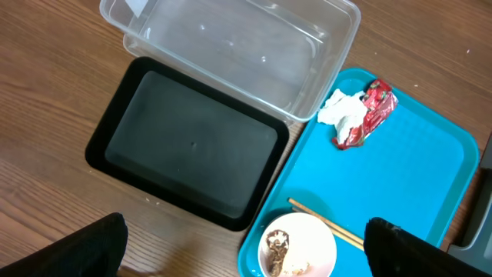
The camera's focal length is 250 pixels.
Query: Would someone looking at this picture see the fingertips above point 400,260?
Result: Yes
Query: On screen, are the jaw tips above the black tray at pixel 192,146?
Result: No
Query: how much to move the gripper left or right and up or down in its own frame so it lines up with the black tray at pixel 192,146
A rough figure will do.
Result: Left: 9 cm, then down: 12 cm
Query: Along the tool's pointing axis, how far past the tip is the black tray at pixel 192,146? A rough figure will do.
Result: Approximately 30 cm
